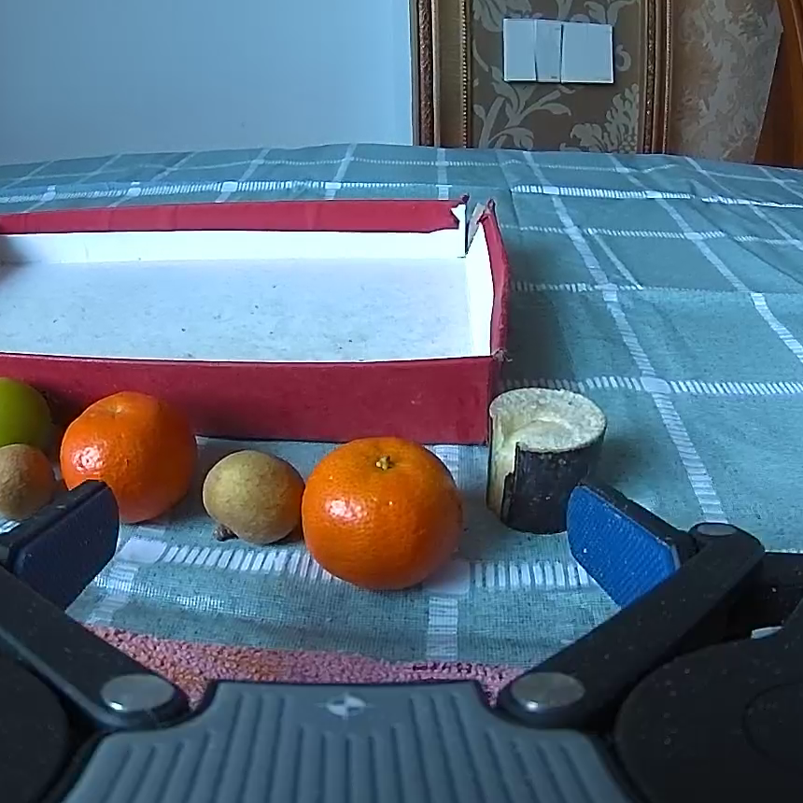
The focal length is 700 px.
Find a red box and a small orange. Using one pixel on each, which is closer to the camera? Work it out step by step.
Red box: pixel (363, 315), depth ≈ 33.5 cm
Small orange: pixel (379, 516), depth ≈ 16.6 cm
Depths: 16.6 < 33.5
Closer to the camera: small orange
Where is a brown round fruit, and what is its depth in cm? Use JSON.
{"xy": [249, 491], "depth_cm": 18.7}
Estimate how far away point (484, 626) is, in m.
0.17
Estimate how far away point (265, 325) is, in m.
0.33
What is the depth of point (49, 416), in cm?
22.9
